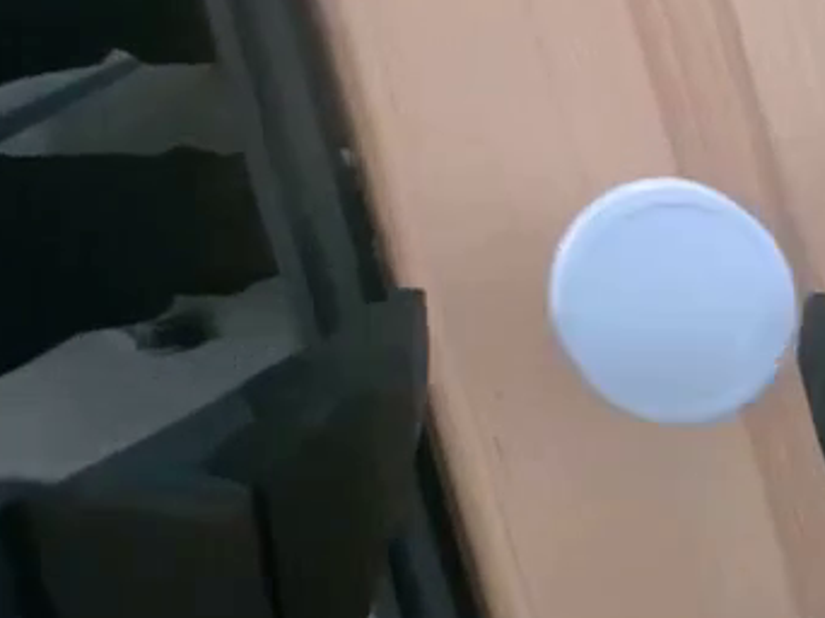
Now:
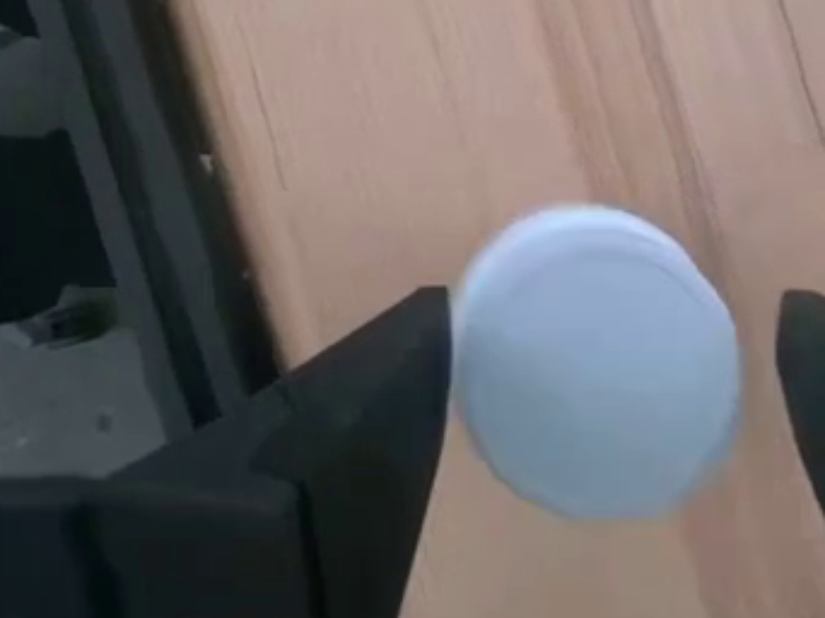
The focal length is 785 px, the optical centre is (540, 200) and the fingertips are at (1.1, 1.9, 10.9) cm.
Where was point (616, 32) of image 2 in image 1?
[703, 42]
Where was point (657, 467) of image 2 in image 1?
[723, 383]
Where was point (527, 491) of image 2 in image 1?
[614, 402]
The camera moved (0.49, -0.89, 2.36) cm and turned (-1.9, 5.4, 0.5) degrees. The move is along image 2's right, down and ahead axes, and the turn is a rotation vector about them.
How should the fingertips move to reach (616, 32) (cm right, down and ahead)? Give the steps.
Match in image 1: (703, 42)
Lens distortion: small
Without the rotation = (703, 42) rotated by (1.9, -5.4, -0.5) degrees = (626, 16)
Parallax in y = 16 - 32 = -16 px
Pixels from centre = 16 - 200 = -184 px
Depth = (focal length · move down - pixels from centre · move ahead) / parallax = (785 · (-0.89) - (-184) · 2.36) / (-16) = (-698.65 - (-434.24)) / (-16) = -264.41 / (-16) = 16.5 cm
Right of the camera = (x - centre x) · depth / focal length = (616 - 540) · 16.5 / 785 = 1.6 cm
Down from the camera = (y - centre y) · depth / focal length = (32 - 200) · 16.5 / 785 = -3.5 cm
From the fingertips = (right, down, depth) - fingertips = (1.6, -3.5, 16.5) - (1.1, 1.9, 10.9) = (0.5, -5.4, 5.6) cm
Between the fingers? no
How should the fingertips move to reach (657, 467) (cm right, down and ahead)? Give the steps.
Match in image 1: (723, 383)
Lens distortion: small
Without the rotation = (723, 383) rotated by (1.9, -5.4, -0.5) degrees = (647, 352)
Parallax in y = 352 - 467 = -115 px
Pixels from centre = 352 - 200 = 152 px
Depth = (focal length · move down - pixels from centre · move ahead) / parallax = (785 · (-0.89) - 152 · 2.36) / (-115) = (-698.65 - 358.72) / (-115) = -1057.37 / (-115) = 9.2 cm
Right of the camera = (x - centre x) · depth / focal length = (657 - 540) · 9.2 / 785 = 1.4 cm
Down from the camera = (y - centre y) · depth / focal length = (467 - 200) · 9.2 / 785 = 3.1 cm
From the fingertips = (right, down, depth) - fingertips = (1.4, 3.1, 9.2) - (1.1, 1.9, 10.9) = (0.3, 1.2, -1.7) cm
Between the fingers? yes
